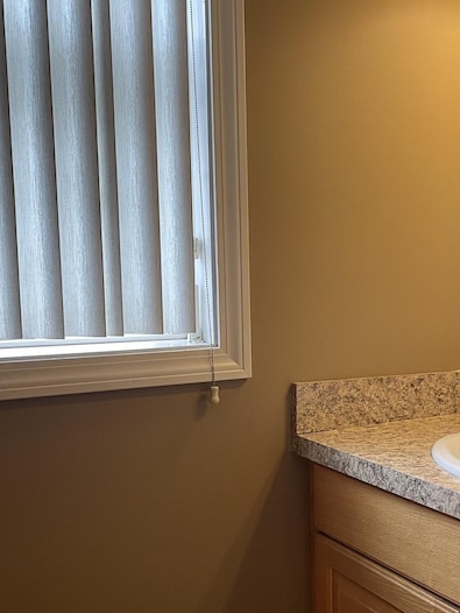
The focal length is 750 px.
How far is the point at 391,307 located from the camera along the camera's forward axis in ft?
5.49

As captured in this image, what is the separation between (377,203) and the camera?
165 centimetres

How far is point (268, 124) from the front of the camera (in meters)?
1.54

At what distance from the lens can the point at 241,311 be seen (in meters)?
1.52

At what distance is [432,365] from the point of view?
68.0 inches

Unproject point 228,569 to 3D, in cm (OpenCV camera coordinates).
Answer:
(0, 55, 153)

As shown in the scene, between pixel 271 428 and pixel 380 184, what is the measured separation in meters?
0.58

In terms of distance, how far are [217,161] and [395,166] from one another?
0.42 meters

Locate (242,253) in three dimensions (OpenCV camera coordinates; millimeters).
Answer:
(26, -104, 1512)

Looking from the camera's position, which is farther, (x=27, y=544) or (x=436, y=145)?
(x=436, y=145)

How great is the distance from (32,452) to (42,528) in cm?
14

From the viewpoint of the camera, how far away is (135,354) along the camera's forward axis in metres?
1.42

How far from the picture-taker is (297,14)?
1559 millimetres

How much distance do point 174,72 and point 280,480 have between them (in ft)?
2.78

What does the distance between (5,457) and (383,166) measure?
0.98 m

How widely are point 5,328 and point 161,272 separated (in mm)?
312

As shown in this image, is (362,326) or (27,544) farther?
(362,326)

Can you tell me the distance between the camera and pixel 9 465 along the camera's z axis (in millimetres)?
1346

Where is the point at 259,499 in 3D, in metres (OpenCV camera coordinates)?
(0.06, 0.41, 1.56)

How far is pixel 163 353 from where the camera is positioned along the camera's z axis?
145cm

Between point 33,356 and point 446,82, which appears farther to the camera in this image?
point 446,82
